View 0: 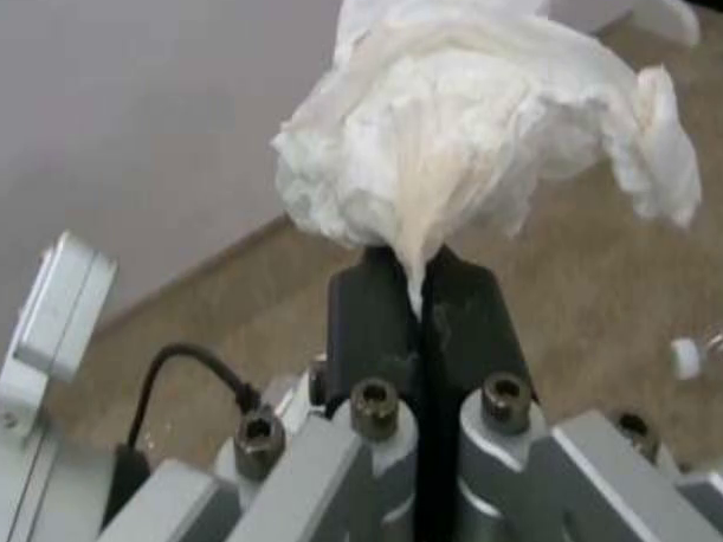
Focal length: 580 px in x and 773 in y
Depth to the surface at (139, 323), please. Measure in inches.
about 34.6 inches

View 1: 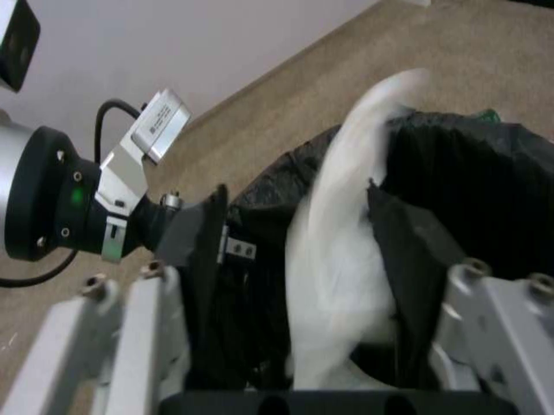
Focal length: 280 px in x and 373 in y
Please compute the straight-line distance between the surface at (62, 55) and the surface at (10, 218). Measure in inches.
about 24.4 inches

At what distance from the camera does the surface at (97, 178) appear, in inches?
about 7.4 inches

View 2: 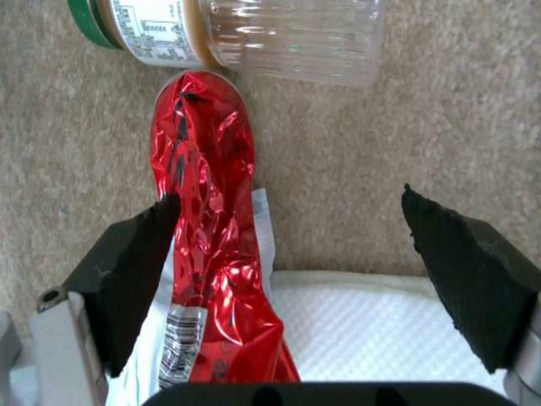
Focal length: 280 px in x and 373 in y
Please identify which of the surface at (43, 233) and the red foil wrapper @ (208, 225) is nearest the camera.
the red foil wrapper @ (208, 225)

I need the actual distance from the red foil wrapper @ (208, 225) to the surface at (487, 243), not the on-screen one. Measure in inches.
about 3.9 inches

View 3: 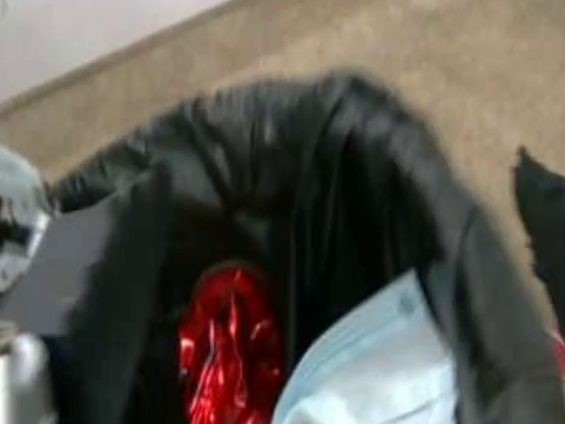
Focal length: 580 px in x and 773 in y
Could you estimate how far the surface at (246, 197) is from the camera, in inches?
about 10.5 inches

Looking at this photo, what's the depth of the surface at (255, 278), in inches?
about 11.1 inches

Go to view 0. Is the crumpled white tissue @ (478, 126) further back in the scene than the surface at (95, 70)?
no

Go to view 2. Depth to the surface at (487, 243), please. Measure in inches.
about 3.2 inches

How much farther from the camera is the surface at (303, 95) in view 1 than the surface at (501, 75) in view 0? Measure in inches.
28.1 inches

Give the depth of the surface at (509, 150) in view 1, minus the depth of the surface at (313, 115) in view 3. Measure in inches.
-4.1 inches

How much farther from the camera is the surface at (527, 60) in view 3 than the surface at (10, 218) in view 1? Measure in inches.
27.0 inches

